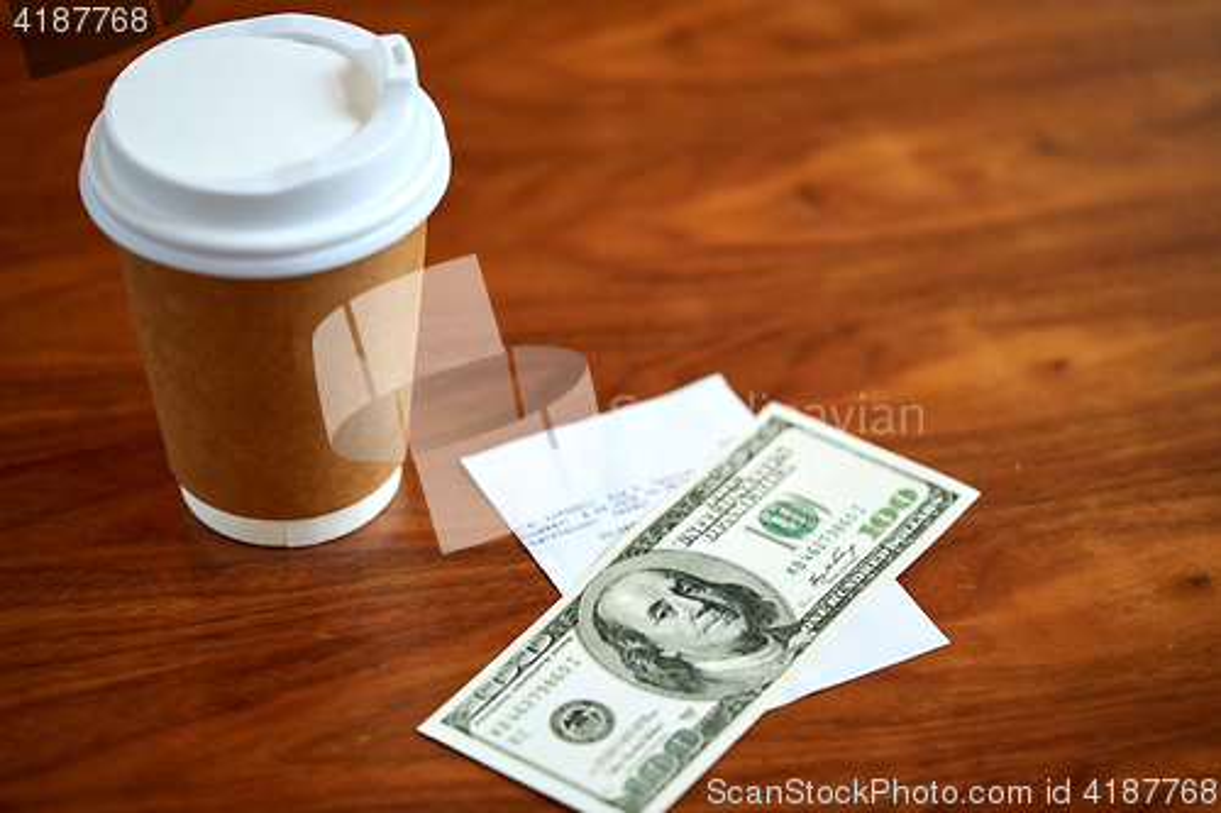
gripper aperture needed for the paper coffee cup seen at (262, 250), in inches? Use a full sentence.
Side to side, the width of the paper coffee cup seen at (262, 250) is about 3.3in.
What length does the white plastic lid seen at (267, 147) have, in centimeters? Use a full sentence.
The physical length of the white plastic lid seen at (267, 147) comes to roughly 8.9cm.
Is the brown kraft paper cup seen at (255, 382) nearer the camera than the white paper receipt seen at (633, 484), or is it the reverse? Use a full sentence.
For the brown kraft paper cup seen at (255, 382) versus the white paper receipt seen at (633, 484), closer to the camera is the brown kraft paper cup.
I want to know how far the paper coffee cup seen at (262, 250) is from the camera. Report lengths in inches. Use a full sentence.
Seen from the camera, the paper coffee cup seen at (262, 250) lies at a depth of 17.0in.
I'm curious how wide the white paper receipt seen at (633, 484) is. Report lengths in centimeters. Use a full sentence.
A gripper closing on the white paper receipt seen at (633, 484) needs an opening of about 7.9cm.
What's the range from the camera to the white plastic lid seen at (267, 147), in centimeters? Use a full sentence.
From the lens, the white plastic lid seen at (267, 147) is about 44.2cm away.
